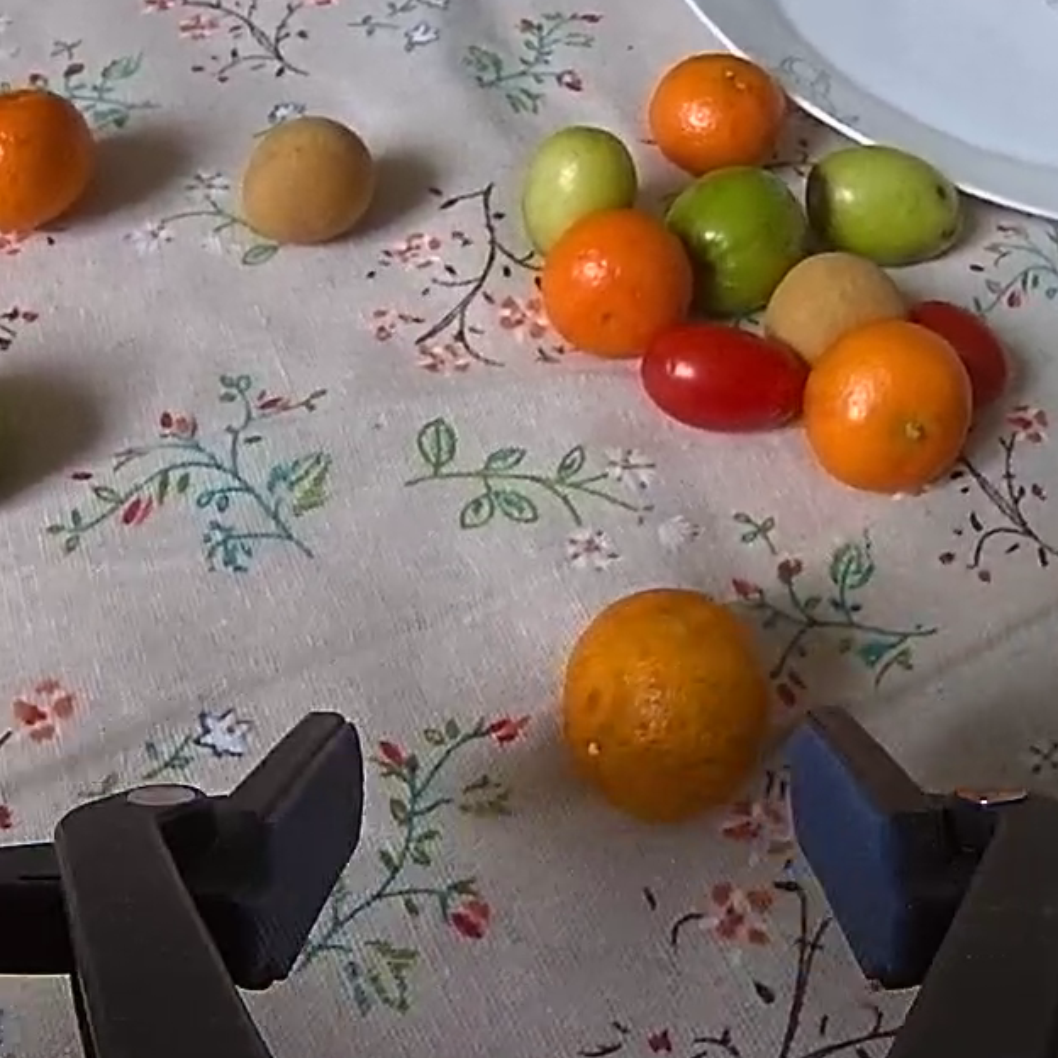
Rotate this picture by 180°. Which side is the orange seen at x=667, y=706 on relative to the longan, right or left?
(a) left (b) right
a
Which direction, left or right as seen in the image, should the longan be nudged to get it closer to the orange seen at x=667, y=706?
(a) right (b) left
a
